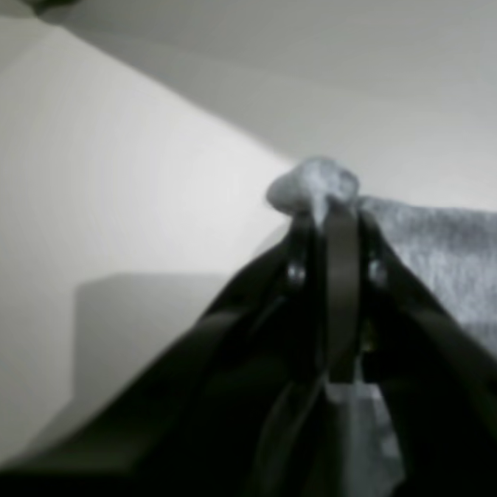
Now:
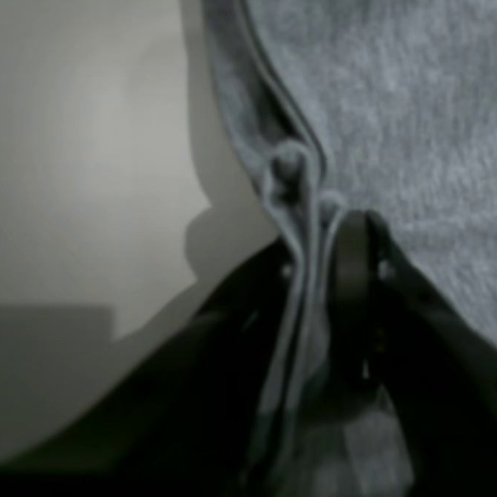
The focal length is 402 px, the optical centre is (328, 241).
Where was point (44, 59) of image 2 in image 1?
out of view
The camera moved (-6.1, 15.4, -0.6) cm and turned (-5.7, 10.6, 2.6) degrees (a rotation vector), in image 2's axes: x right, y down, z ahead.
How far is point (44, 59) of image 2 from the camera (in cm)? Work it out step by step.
In image 1: out of view, so can't triangulate
Depth by eye ~ 10.8 cm
